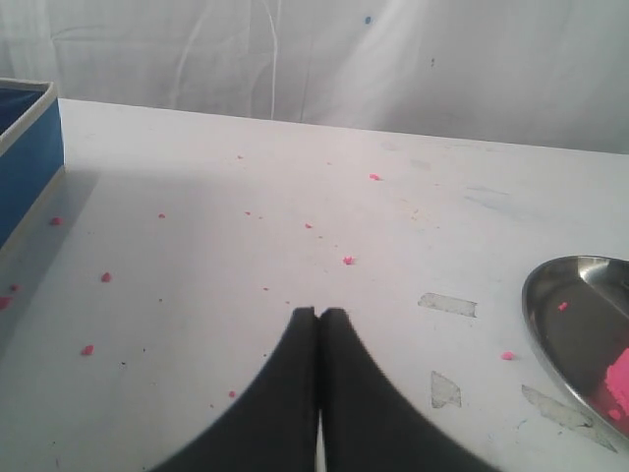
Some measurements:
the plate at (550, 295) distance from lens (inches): 17.4
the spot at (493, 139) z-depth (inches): 32.6
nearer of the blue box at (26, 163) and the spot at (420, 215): blue box at (26, 163)
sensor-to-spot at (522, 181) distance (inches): 25.8
